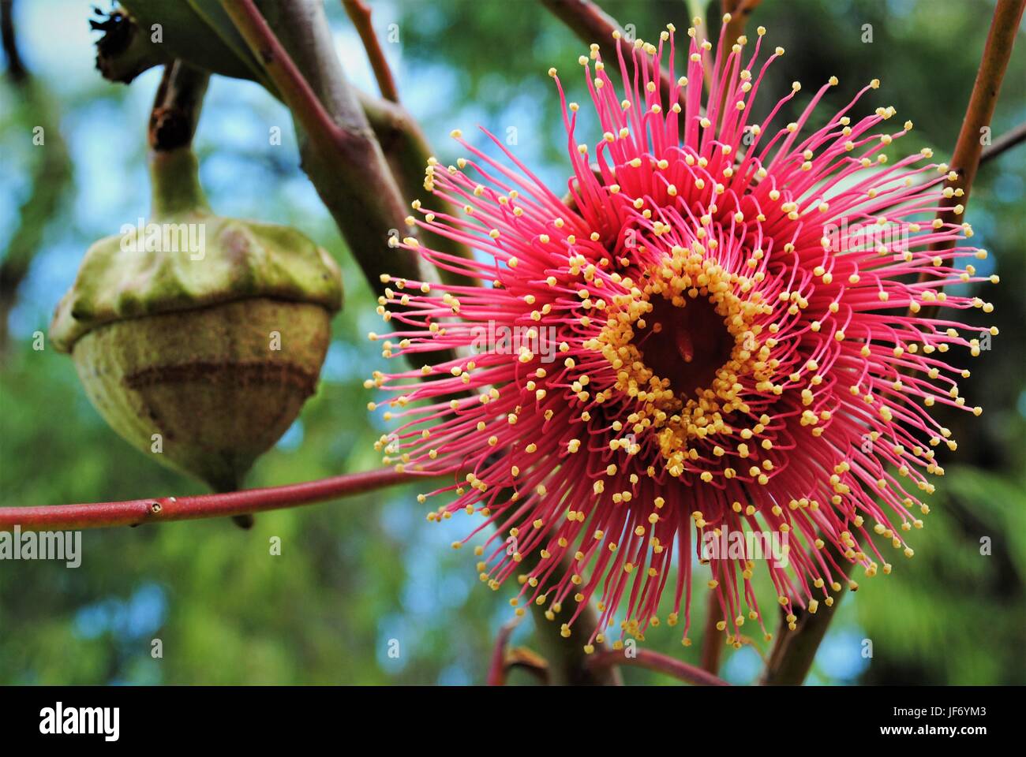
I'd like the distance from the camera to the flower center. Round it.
About 18 cm from the camera.

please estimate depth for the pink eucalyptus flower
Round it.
Close to 18 cm.

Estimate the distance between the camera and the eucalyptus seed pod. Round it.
19 cm from the camera.

